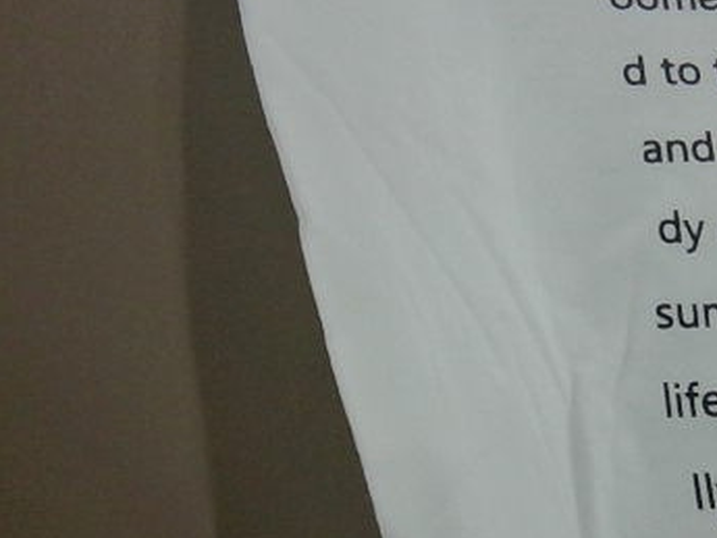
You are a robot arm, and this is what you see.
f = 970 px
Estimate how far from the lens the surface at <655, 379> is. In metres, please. 0.234 metres.
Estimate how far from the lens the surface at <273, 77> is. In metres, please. 0.250 metres.
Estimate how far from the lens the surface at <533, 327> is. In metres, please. 0.234 metres.
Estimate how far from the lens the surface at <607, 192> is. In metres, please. 0.247 metres.
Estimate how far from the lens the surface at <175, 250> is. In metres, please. 0.237 metres.
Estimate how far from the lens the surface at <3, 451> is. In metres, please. 0.222 metres.
